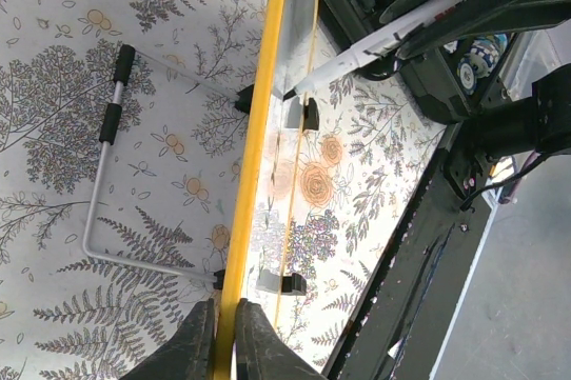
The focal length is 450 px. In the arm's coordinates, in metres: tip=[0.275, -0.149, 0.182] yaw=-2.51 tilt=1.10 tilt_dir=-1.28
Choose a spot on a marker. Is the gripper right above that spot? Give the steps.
Marker: at (373, 46)
Going straight down, the gripper lands at: (87, 312)
Gap right in the picture ≈ 0.066 m
Gap up in the picture ≈ 0.112 m
Picture right, in the arm's axes = (cos(yaw), sin(yaw)) = (cos(-2.51), sin(-2.51)) = (-0.807, -0.590)
Picture up, in the arm's axes = (-sin(yaw), cos(yaw)) = (0.590, -0.807)
Move = gap right × picture right + gap up × picture up = 0.066 × (-0.807, -0.590) + 0.112 × (0.590, -0.807) = (0.013, -0.129) m
Target = tip + move = (0.275, -0.149) + (0.013, -0.129) = (0.288, -0.278) m
Length of the move = √(0.013² + (-0.129)²) = 0.130 m
Lined up (within 0.02 m)? 0.130 ≥ 0.02, so no
